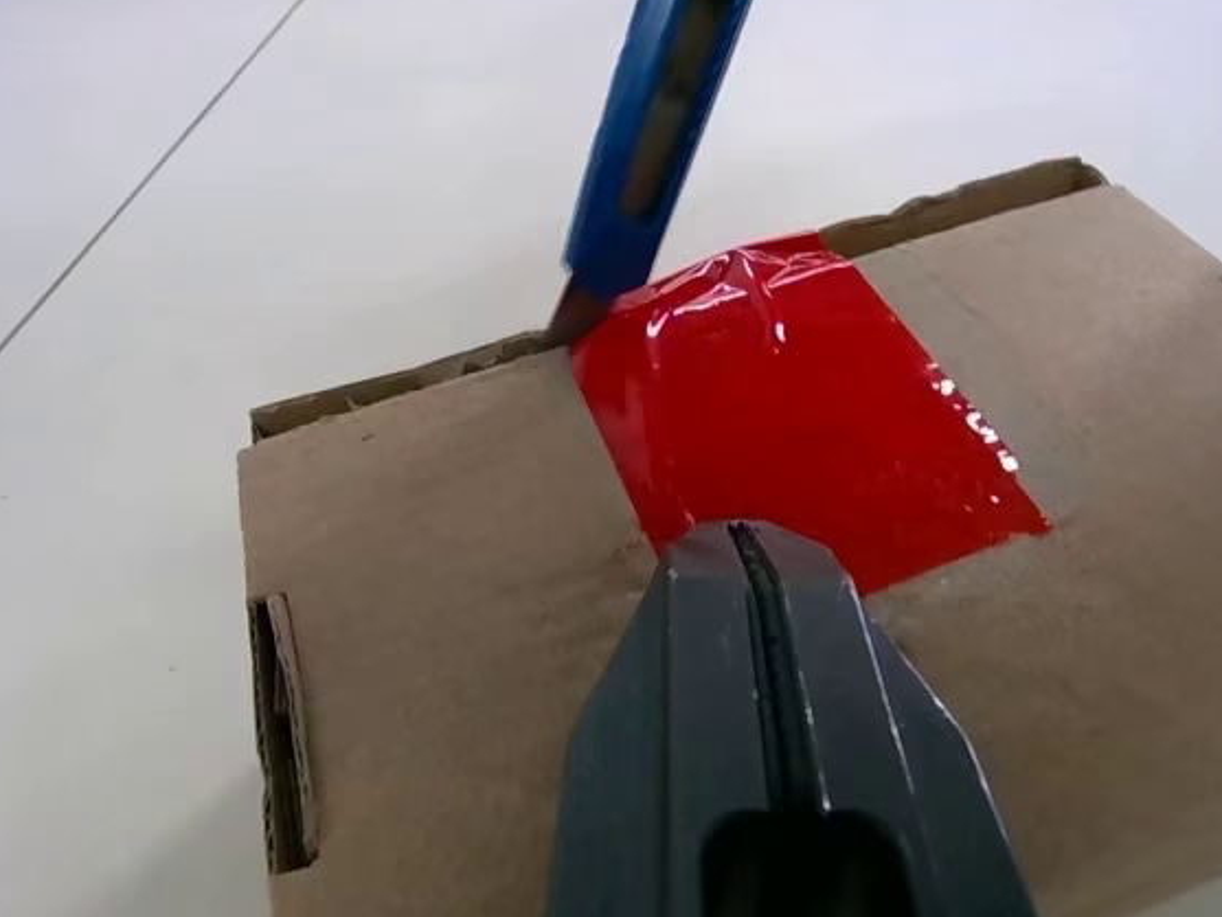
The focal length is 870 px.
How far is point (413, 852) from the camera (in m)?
0.085
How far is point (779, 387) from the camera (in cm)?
11.9
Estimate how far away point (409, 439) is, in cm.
12.0
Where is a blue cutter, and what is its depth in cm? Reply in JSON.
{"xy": [689, 12], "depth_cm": 10.2}
